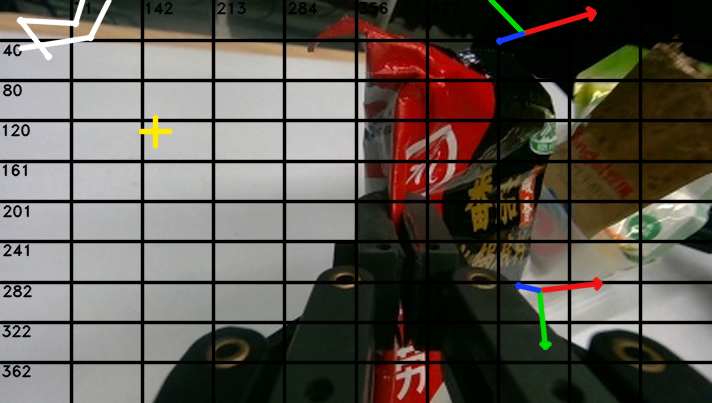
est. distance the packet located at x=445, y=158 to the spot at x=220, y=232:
19.5 cm
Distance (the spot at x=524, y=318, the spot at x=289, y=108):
34.6 cm
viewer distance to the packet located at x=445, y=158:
11.9 cm
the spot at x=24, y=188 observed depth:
23.4 cm
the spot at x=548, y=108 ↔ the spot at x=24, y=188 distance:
30.5 cm
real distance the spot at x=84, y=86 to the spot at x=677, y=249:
67.7 cm
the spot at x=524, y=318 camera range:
6.1 cm
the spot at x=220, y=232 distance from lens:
26.3 cm
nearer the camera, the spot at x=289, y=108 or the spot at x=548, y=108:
the spot at x=548, y=108
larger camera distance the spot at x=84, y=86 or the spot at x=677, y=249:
the spot at x=677, y=249
